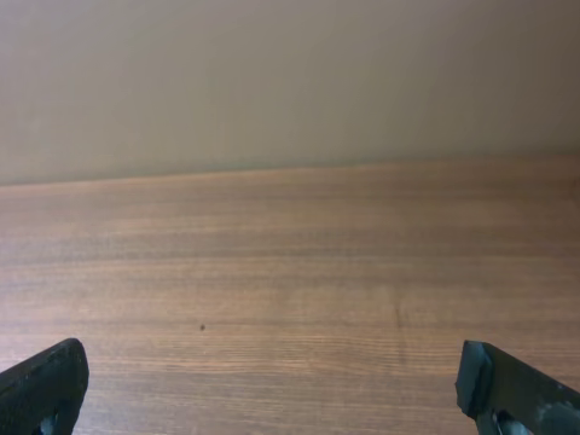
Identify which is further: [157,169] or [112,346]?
[157,169]

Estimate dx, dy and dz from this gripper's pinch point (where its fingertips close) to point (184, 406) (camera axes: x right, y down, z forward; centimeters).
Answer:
(-7.5, 10.4, 18.9)

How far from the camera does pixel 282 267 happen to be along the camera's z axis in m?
0.414

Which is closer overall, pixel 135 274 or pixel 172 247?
pixel 135 274

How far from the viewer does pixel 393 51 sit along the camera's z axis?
551 mm

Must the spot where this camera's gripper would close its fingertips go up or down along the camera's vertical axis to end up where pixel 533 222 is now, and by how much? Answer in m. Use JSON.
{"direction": "up", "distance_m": 0.028}

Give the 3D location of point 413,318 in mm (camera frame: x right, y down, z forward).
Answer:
(107, 87, 341)

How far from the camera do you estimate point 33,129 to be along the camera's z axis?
2.060 ft

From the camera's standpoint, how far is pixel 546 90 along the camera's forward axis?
570 millimetres

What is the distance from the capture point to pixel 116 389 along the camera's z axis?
30.0 centimetres

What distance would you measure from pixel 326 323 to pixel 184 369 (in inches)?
4.91

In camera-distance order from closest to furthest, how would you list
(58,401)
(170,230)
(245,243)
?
(58,401), (245,243), (170,230)

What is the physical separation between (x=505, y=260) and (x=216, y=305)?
0.289 metres

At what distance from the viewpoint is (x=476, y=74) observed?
0.563m

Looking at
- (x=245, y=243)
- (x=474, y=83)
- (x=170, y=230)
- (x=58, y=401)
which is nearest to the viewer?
(x=58, y=401)

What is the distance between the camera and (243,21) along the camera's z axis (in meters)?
0.538

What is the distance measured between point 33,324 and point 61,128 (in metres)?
0.378

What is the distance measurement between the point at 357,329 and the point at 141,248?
0.908 feet

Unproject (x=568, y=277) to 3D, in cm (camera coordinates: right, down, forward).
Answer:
(25.9, 5.6, 36.9)

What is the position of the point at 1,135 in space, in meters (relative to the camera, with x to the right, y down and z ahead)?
(-0.481, -0.136, 0.634)

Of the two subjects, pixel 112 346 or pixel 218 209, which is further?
pixel 218 209

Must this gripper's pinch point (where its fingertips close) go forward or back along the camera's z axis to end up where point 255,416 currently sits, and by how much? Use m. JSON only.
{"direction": "forward", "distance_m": 0.179}

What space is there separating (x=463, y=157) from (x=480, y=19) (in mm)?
193

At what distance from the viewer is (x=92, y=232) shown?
20.04 inches

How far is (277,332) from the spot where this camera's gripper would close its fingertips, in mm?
251

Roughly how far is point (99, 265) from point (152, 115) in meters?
0.272

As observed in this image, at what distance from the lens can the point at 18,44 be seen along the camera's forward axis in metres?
0.561
